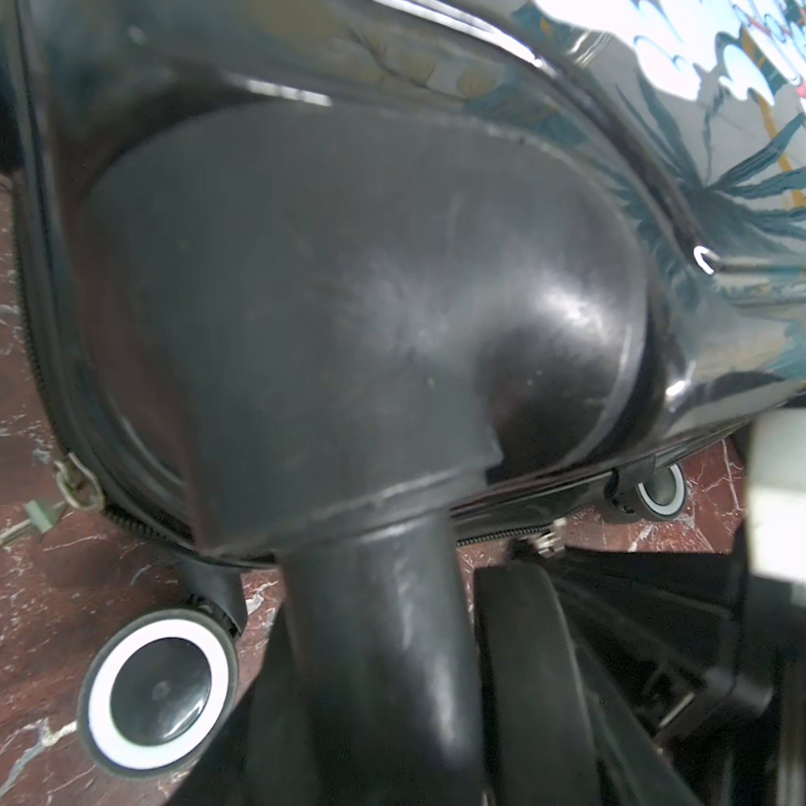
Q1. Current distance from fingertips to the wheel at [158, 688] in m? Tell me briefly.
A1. Approximately 0.143 m.

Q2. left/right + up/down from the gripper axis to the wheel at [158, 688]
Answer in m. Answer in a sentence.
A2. Go 0.101 m to the left and 0.089 m down.

